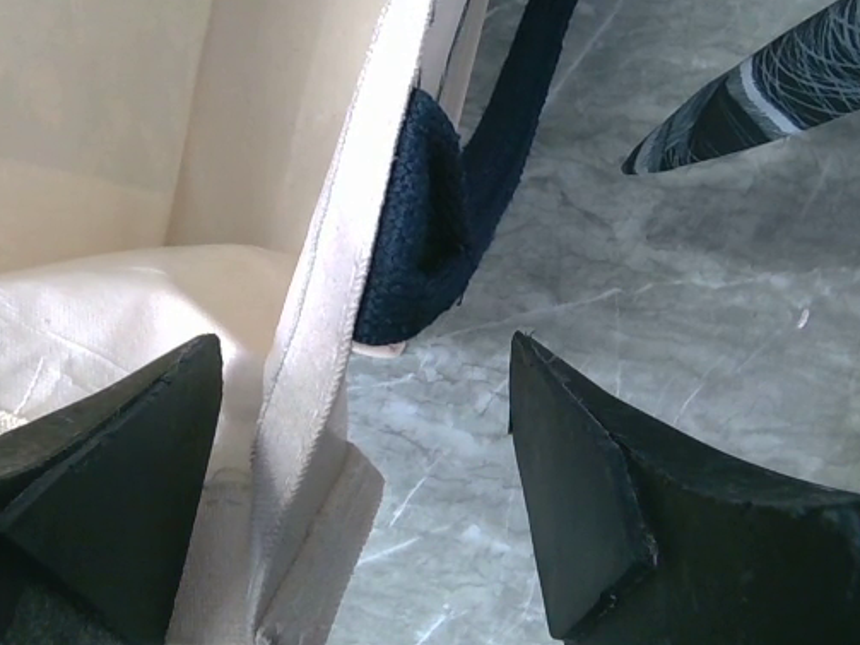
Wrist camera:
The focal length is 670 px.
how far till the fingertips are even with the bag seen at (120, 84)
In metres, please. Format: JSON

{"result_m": 0.160}

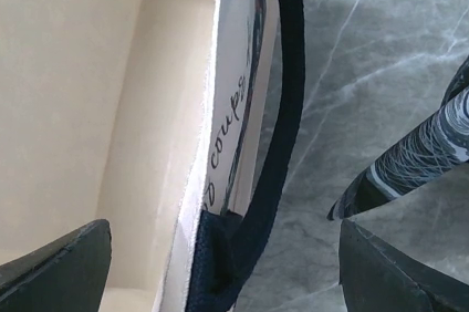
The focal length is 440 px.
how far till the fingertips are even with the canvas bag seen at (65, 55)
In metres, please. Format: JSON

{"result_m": 0.197}

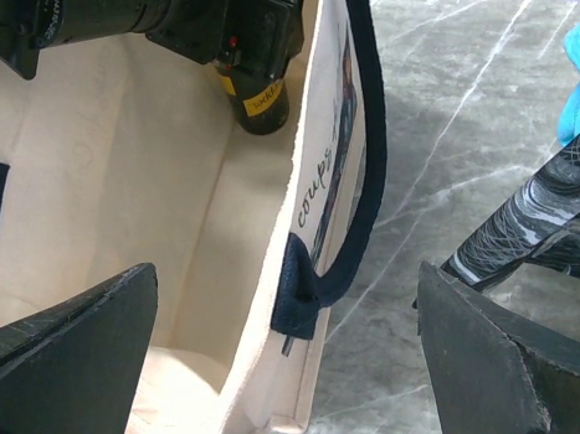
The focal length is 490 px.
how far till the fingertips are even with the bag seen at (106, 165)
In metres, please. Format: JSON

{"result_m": 0.145}

